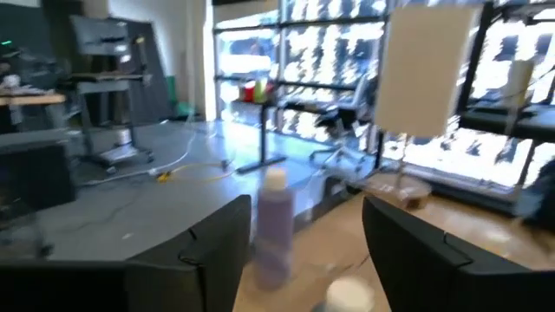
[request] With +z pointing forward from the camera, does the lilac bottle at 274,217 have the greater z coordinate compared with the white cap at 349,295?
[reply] yes
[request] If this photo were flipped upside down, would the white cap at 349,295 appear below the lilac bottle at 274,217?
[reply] no
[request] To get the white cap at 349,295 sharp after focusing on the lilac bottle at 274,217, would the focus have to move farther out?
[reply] no
